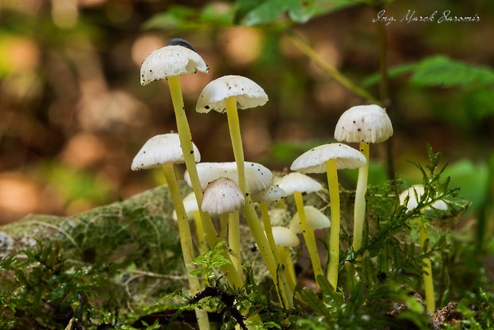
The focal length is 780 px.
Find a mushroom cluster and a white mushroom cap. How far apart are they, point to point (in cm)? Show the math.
Mushroom cluster: pixel (260, 185), depth ≈ 14.9 cm
White mushroom cap: pixel (231, 172), depth ≈ 15.4 cm
Offset across the image ≈ 0.6 cm
Depth offset = 15.4 − 14.9 = 0.5 cm
Total distance = √(offset across the image² + depth offset²) = √(0.6² + 0.5²) = 0.8 cm
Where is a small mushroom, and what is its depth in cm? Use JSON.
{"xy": [330, 166], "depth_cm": 14.9}
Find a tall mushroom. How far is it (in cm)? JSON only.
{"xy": [229, 104], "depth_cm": 14.8}
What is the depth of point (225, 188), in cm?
14.1
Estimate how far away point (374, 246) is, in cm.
14.7
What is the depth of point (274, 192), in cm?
15.0
